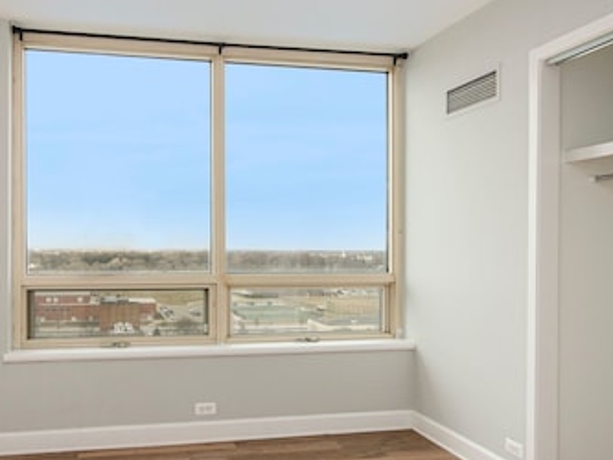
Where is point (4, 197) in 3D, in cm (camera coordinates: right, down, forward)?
(-192, -21, 325)

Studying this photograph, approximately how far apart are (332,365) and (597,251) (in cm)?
179

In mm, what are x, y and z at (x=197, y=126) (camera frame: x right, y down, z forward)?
(-803, -755, 3942)

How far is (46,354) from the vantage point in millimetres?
3324

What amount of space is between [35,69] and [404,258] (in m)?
3.00

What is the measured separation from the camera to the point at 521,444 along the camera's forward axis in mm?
3171

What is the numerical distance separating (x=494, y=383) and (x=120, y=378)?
7.56 feet

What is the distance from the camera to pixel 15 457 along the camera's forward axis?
3183mm

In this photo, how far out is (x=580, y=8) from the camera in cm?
290

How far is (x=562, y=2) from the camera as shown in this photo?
9.85 feet

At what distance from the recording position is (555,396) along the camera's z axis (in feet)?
10.1

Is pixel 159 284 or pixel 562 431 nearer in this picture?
pixel 562 431

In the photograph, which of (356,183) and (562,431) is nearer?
(562,431)

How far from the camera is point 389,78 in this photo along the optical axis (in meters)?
4.41

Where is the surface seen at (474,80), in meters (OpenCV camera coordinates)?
(0.99, -0.91, 3.60)

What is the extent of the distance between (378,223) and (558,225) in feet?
4.93

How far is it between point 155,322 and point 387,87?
251 centimetres

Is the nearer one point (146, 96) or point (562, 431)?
point (562, 431)

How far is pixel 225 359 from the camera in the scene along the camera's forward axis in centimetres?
377

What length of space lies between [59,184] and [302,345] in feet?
6.73

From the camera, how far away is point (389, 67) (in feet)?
14.3
